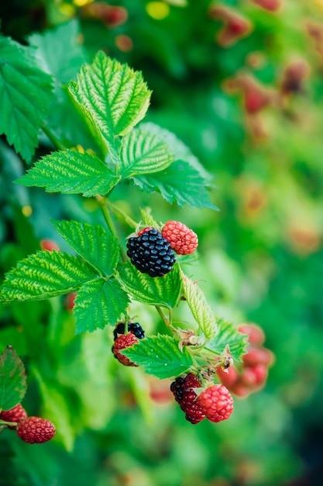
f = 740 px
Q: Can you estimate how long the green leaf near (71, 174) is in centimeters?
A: That's around 4.6 cm.
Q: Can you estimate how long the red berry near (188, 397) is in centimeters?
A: That's around 2.1 cm.
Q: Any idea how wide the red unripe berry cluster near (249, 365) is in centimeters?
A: Just about 2.9 cm.
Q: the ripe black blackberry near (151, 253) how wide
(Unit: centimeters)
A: Approximately 2.2 cm.
